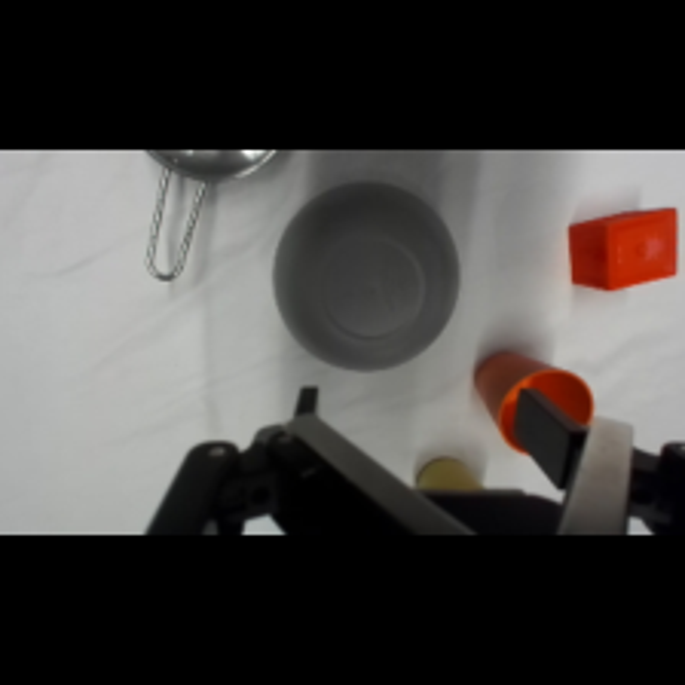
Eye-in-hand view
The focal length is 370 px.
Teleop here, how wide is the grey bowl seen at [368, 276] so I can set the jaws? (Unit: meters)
0.161 meters

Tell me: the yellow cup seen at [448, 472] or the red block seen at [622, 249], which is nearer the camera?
The red block

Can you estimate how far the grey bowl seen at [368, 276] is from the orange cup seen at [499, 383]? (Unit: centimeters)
15.5 centimeters

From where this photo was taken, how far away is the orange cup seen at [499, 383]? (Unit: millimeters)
334 millimeters

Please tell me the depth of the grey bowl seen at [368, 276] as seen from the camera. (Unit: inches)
11.9 inches

